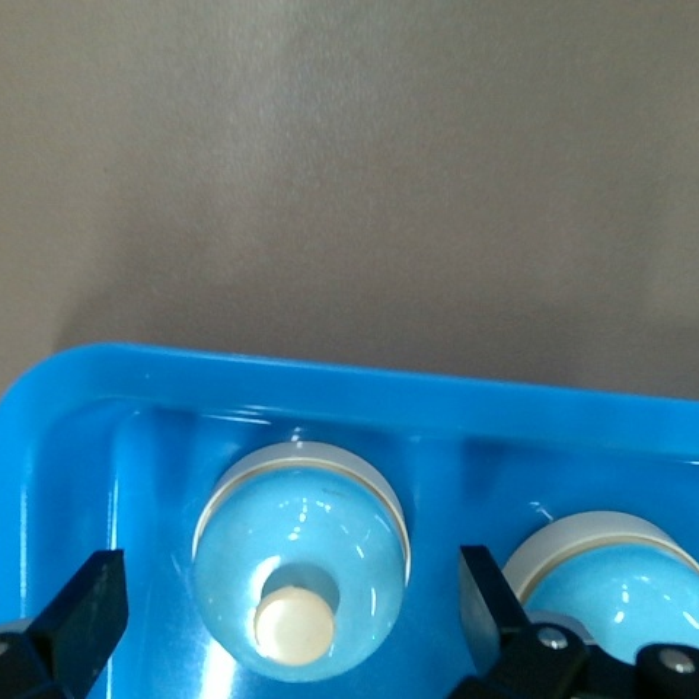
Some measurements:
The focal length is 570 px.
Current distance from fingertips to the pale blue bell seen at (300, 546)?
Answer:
My estimate: 0.033 metres.
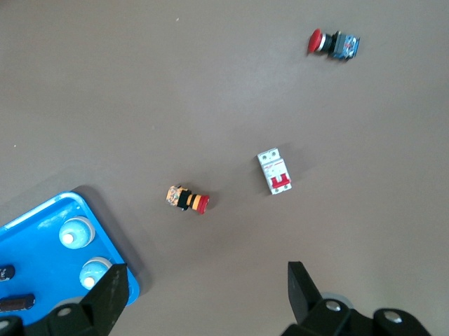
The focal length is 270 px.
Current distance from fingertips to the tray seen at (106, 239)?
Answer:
My estimate: 0.435 metres.
